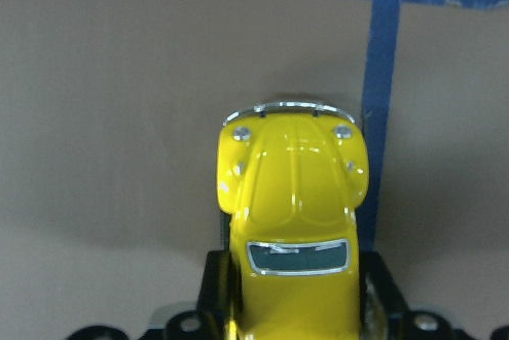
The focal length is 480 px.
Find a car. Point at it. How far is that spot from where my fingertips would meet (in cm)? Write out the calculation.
Where the fingertips would meet: at (292, 279), depth ≈ 16.0 cm
Car: at (291, 190), depth ≈ 13.7 cm
Forward = object depth - fingertip depth = 13.7 - 16.0 = -2.3 cm
Right of the fingertips ≈ -0.2 cm
Down from the fingertips ≈ -3.4 cm
Distance = sqrt(forward^2 + right^2 + down^2) = sqrt((-2.3)^2 + (-0.2)^2 + (-3.4)^2) = 4.1 cm
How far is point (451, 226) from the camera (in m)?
0.174
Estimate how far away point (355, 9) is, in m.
0.162
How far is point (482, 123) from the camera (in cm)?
16.9
